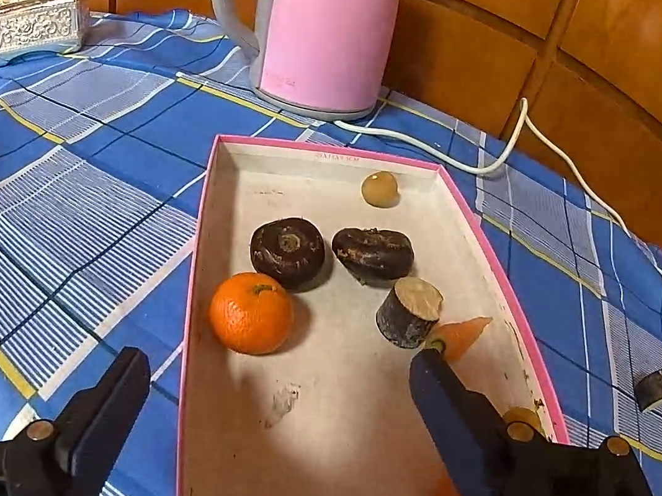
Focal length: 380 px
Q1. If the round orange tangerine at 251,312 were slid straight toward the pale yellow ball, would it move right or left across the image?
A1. right

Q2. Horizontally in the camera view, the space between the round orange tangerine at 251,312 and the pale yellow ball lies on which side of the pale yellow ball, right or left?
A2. left

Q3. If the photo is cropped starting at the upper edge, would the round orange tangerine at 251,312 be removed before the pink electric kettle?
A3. no

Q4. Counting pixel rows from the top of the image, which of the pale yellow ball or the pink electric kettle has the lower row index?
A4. the pink electric kettle

